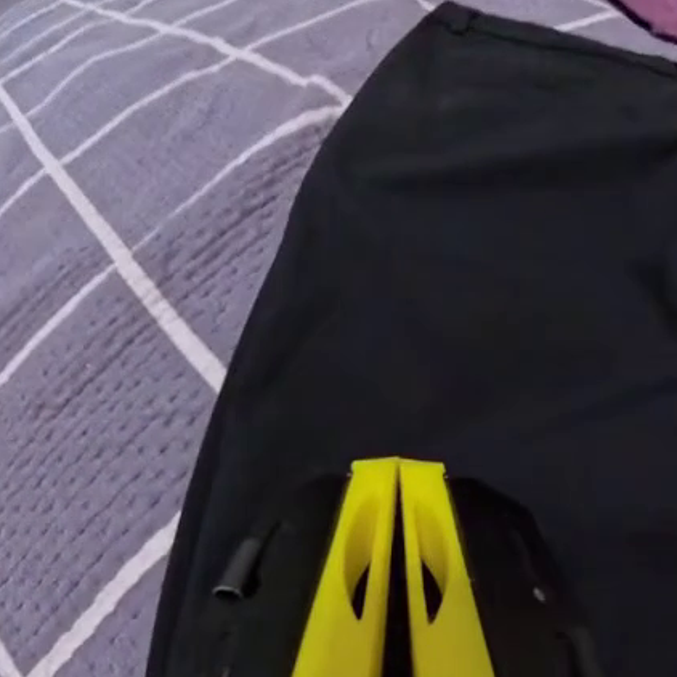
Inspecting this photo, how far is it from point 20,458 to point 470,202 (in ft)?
1.026

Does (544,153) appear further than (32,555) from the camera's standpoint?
Yes

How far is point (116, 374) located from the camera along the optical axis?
25.6 centimetres

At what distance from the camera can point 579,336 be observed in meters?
0.216

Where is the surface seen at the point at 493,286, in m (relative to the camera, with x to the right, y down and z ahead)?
(0.081, -0.030, 0.236)

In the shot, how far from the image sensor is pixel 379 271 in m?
0.250

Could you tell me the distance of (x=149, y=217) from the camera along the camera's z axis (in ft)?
1.041

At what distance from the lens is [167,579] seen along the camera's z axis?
0.190 metres

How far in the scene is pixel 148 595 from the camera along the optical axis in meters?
0.189

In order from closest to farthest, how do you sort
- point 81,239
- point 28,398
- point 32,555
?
1. point 32,555
2. point 28,398
3. point 81,239

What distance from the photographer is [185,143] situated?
14.06 inches

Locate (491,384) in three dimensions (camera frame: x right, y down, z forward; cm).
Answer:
(7.5, 2.0, 21.2)

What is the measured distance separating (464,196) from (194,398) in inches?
7.64

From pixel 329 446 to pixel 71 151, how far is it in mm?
392

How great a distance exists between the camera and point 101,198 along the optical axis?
0.340m

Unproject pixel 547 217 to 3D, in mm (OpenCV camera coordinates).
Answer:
(121, -78, 254)

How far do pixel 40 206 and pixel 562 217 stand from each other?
405 mm

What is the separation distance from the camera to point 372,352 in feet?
0.751

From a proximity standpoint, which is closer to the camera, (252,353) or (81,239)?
(252,353)

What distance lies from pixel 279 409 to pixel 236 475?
38 mm

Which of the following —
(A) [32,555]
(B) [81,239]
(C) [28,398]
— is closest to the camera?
(A) [32,555]

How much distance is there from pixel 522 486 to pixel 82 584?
0.762 ft

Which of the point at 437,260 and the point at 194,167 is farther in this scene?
the point at 194,167
